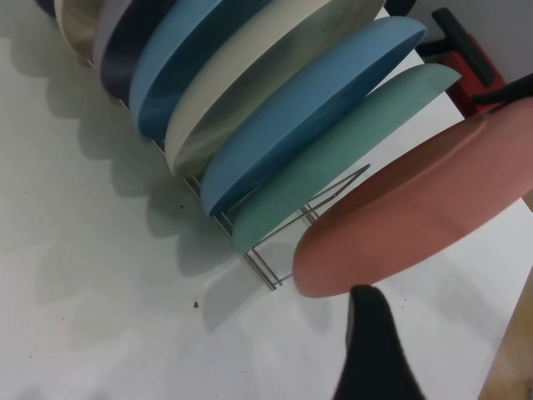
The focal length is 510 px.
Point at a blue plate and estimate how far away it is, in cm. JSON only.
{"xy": [334, 83], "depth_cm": 26.3}
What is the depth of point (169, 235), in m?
0.382
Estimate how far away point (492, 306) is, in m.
0.588
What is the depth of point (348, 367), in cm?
9.0
